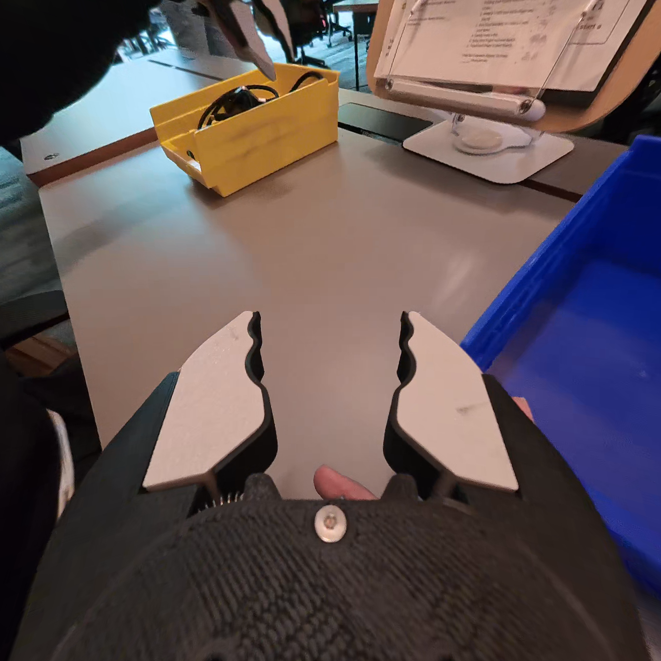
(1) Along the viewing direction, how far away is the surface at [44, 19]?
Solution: 0.286 meters
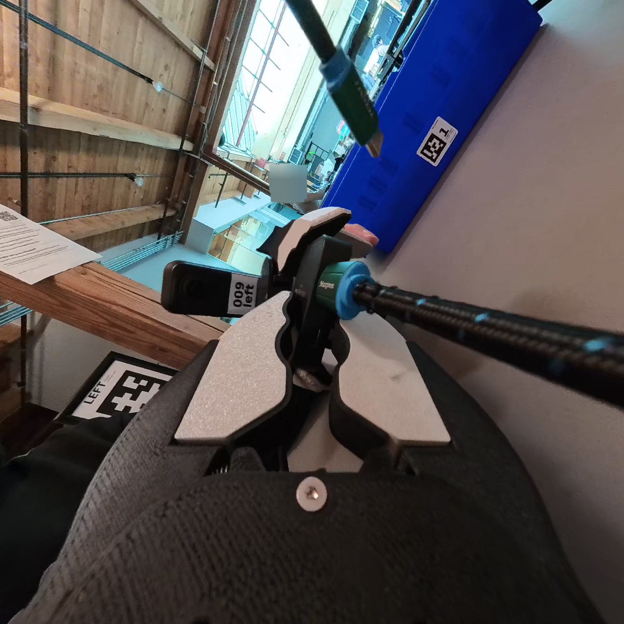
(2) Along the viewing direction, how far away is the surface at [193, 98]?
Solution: 3.923 meters
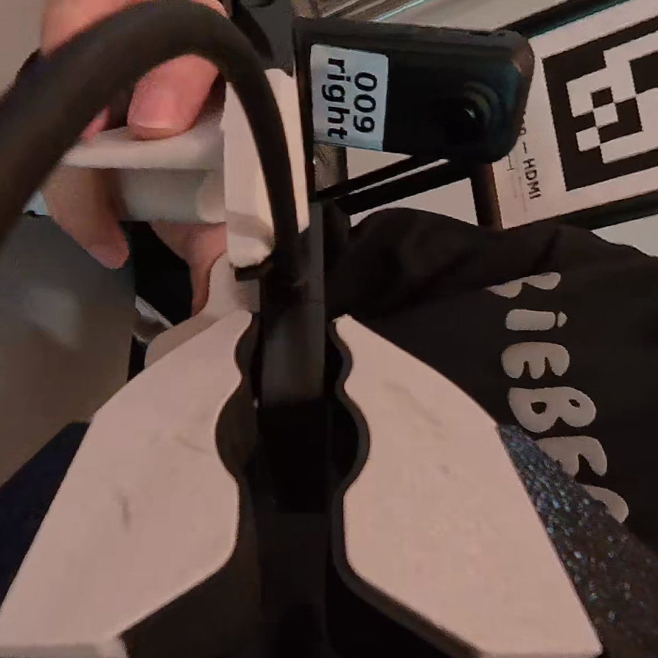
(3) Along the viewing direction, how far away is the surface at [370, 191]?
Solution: 0.736 meters
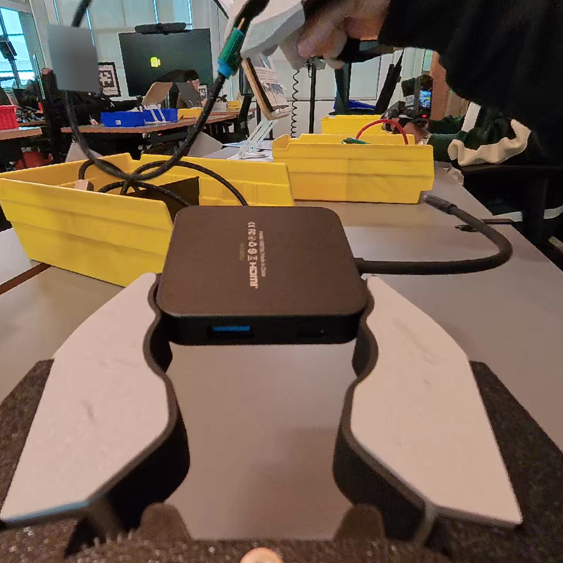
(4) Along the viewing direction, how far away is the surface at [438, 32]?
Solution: 0.375 meters
